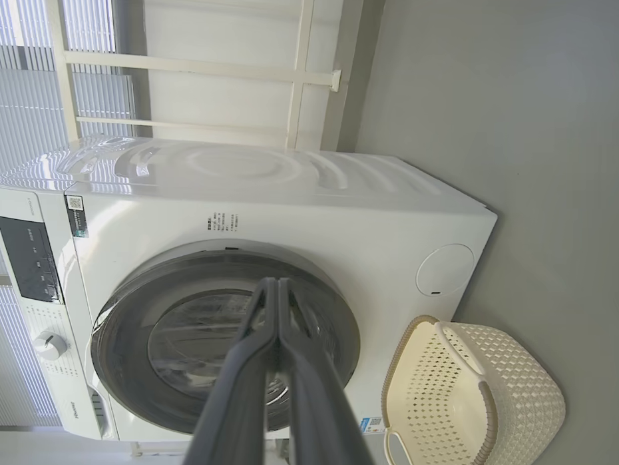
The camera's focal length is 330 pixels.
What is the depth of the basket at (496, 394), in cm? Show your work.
Physical size ≈ 30.0 cm
Edges: (382, 396), (561, 393)
Size in the image = √((561 - 382)² + (396 - 393)²) = 179 px
Distance from the camera = focal length × physical size / size in the image = 330 × 30.0 / 179 = 55.3 cm
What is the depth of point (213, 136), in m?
1.25
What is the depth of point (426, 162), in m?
0.76
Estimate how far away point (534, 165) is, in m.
0.48
